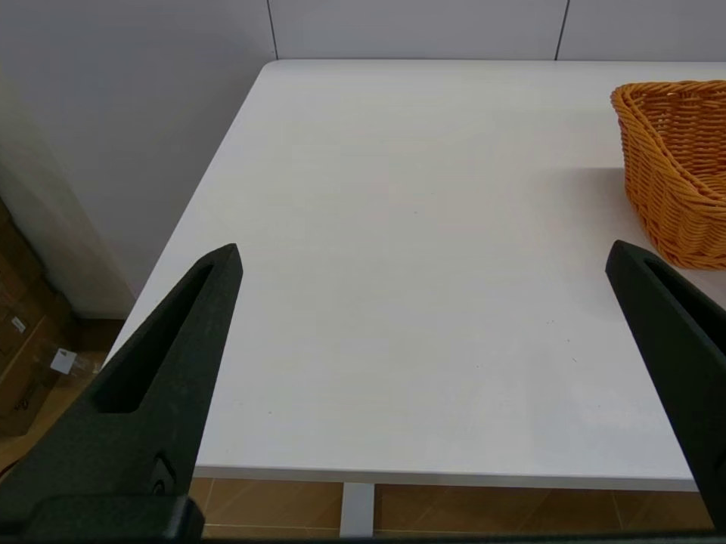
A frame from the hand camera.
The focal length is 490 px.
I'm trying to figure out if the surface at (704, 270) or the surface at (322, 67) is closer to the camera. Which? Tell me briefly.
The surface at (704, 270) is the nearer one.
Tell me how far into the scene the surface at (52, 75) sits, measured from the camera. Tell me briefly.
Roughly 76.1 cm from the viewpoint.
Length of the straight line joining the surface at (322, 67) and the surface at (704, 106)? Tell me briefly.
They're about 46.7 cm apart.
What's the camera's distance to the surface at (478, 44)? Tell me briefly.
66.9 cm or so.
How far away does the surface at (704, 106) sit from the point where this was shot? Tell me briefly.
It's 41.7 cm away.
